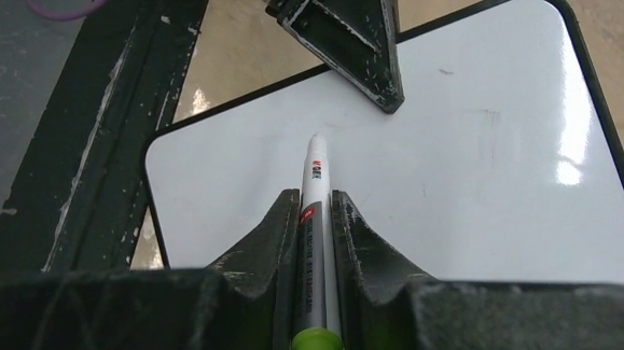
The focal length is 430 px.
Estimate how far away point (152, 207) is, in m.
0.308
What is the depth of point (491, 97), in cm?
23.0
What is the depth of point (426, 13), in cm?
50.8
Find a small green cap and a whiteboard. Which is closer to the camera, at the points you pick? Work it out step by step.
Small green cap: pixel (316, 347), depth ≈ 8.0 cm
Whiteboard: pixel (488, 180), depth ≈ 23.1 cm
Compare the depths: 8.0 < 23.1
Closer: small green cap
